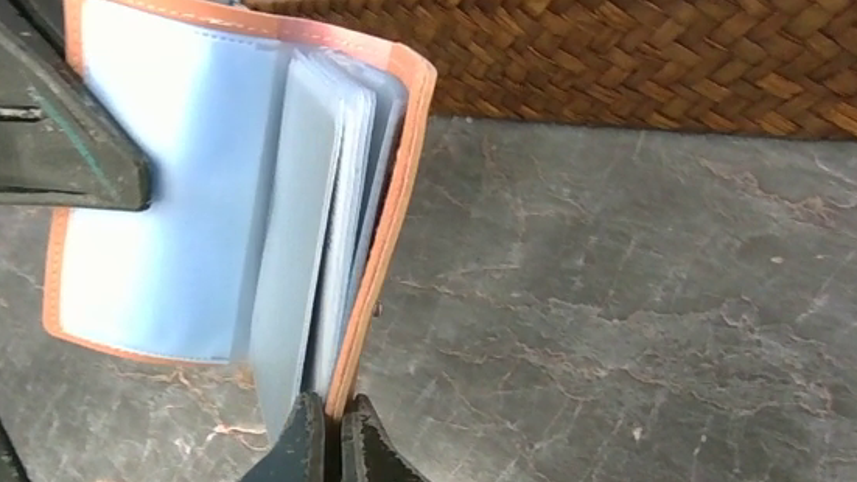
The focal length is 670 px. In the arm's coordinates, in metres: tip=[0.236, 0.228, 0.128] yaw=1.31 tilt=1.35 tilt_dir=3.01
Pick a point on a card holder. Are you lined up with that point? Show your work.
Card holder: at (271, 104)
Where the gripper would land, going straight down: (336, 407)
Error right in the image ≈ -0.008 m
Error up in the image ≈ 0.076 m
Image right, in the arm's axes = (cos(yaw), sin(yaw)) = (cos(1.31), sin(1.31)) = (0.258, 0.966)
Image up, in the arm's axes = (-sin(yaw), cos(yaw)) = (-0.966, 0.258)
Move = error right × image right + error up × image up = -0.008 × (0.258, 0.966) + 0.076 × (-0.966, 0.258) = (-0.075, 0.012) m
Target = tip + move = (0.236, 0.228) + (-0.075, 0.012) = (0.161, 0.240) m
Distance to move = √((-0.075)² + 0.012²) = 0.076 m
Lined up (within 0.02 m)? 0.076 ≥ 0.02, so no
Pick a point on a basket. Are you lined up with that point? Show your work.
Basket: at (780, 45)
Where the gripper would land, going straight down: (336, 407)
Error right in the image ≈ 0.115 m
Error up in the image ≈ 0.118 m
Image right, in the arm's axes = (cos(yaw), sin(yaw)) = (cos(1.31), sin(1.31)) = (0.258, 0.966)
Image up, in the arm's axes = (-sin(yaw), cos(yaw)) = (-0.966, 0.258)
Move = error right × image right + error up × image up = 0.115 × (0.258, 0.966) + 0.118 × (-0.966, 0.258) = (-0.084, 0.142) m
Target = tip + move = (0.236, 0.228) + (-0.084, 0.142) = (0.152, 0.370) m
Distance to move = √((-0.084)² + 0.142²) = 0.165 m
Lined up (within 0.02 m)? 0.165 ≥ 0.02, so no
